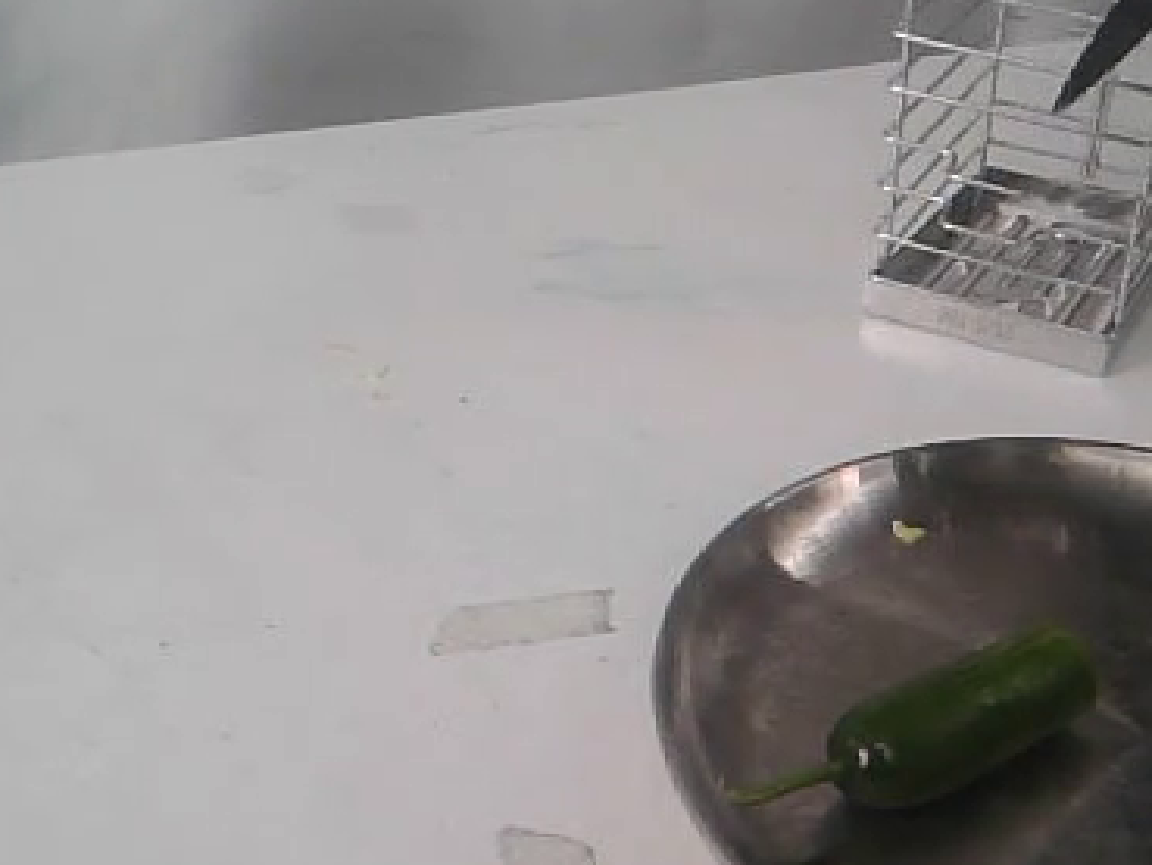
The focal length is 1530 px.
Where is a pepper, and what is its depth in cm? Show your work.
Position in the image: (935, 732)
Endpoints: (891, 688), (944, 794)
Size in pixels = √((944 − 891)² + (794 − 688)²) = 119 px
Actual size ≈ 2.8 cm
Distance = focal length × actual size ÷ size in pixels = 1530 × 2.8 ÷ 119 = 36.0 cm
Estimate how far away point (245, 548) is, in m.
0.436
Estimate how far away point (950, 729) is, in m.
0.356
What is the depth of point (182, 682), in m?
0.384
